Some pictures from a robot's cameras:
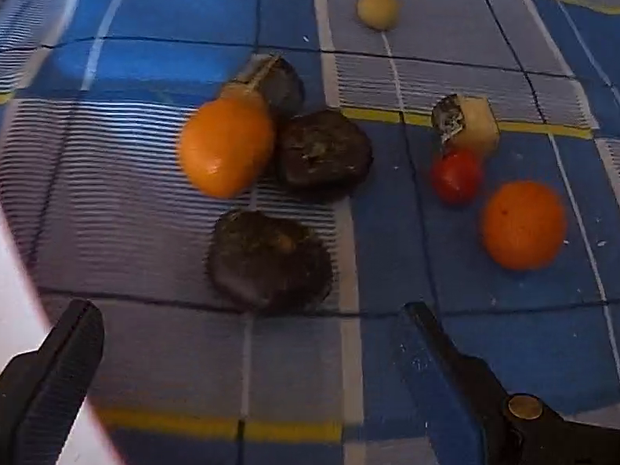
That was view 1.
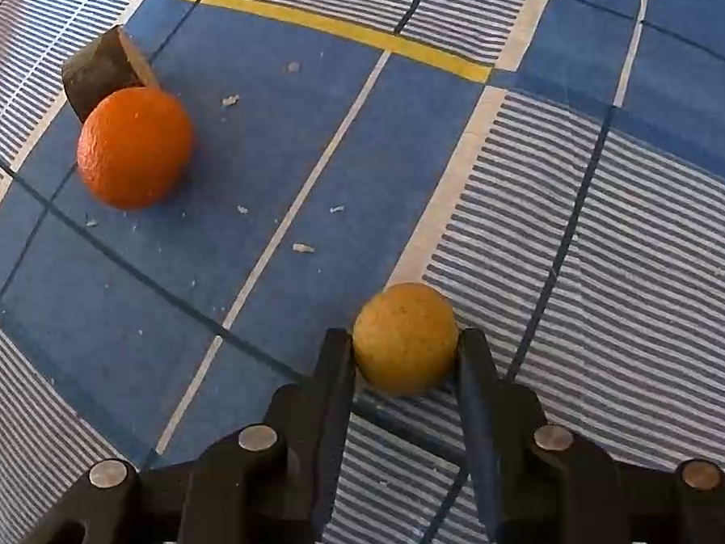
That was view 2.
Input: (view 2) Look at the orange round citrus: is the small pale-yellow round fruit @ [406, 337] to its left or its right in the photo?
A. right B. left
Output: A. right
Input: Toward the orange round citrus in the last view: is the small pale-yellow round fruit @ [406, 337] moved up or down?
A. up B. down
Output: A. up
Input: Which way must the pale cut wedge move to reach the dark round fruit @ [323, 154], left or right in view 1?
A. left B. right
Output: A. left
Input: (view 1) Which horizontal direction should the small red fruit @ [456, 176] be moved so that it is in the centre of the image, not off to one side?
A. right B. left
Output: B. left
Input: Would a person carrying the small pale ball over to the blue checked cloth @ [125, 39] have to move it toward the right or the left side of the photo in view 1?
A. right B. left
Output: B. left
